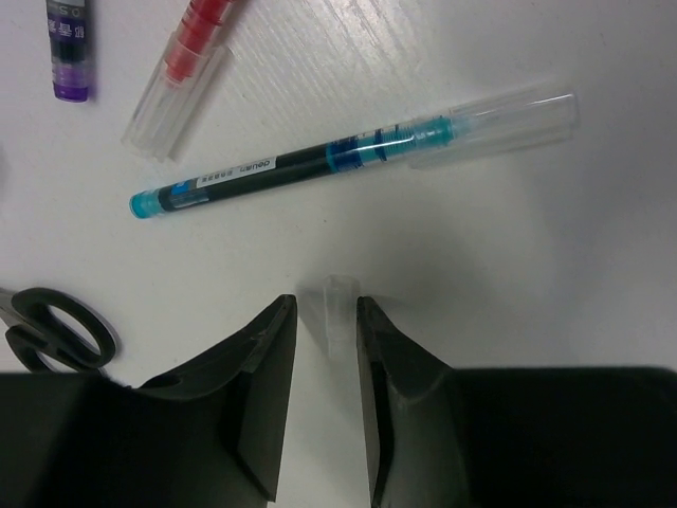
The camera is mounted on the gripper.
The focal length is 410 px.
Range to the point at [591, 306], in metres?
That's 0.130m.

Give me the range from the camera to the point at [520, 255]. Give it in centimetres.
I'd estimate 12.8cm.

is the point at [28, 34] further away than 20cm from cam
Nope

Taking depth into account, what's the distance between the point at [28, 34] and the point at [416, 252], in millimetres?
About 144mm.

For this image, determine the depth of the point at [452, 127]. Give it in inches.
The camera is 4.4in from the point at [452, 127].

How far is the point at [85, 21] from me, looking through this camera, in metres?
Its depth is about 0.125m.

